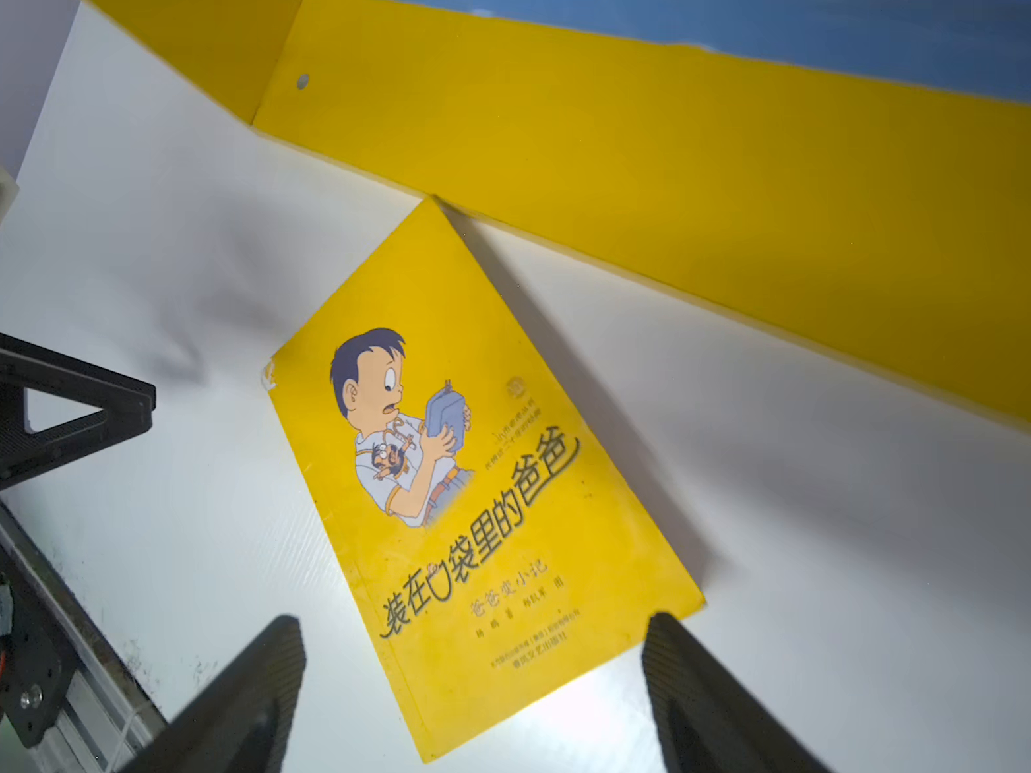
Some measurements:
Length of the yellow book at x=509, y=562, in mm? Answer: It's 212 mm long.
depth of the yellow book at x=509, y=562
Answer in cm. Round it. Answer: Looks like 20 cm.
